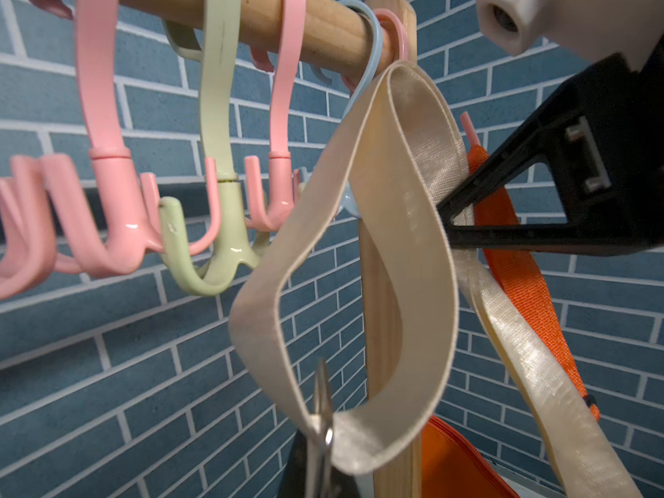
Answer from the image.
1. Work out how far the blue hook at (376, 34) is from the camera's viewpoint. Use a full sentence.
The z-distance from the camera to the blue hook at (376, 34) is 16.0 cm.
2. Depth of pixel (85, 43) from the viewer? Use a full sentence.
Pixel (85, 43) lies at roughly 8.5 cm from the camera.
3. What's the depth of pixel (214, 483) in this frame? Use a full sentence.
In this image, the depth of pixel (214, 483) is roughly 36.7 cm.
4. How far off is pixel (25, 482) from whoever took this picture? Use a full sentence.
Looking through the camera, pixel (25, 482) is about 21.4 cm away.
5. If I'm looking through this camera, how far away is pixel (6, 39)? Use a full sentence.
From the lens, pixel (6, 39) is about 20.4 cm away.
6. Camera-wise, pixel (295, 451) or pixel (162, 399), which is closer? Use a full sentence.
Of pixel (295, 451) and pixel (162, 399), the one in front from the camera's view is pixel (295, 451).
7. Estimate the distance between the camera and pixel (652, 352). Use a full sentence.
From the look of it, pixel (652, 352) is 41.4 cm from the camera.
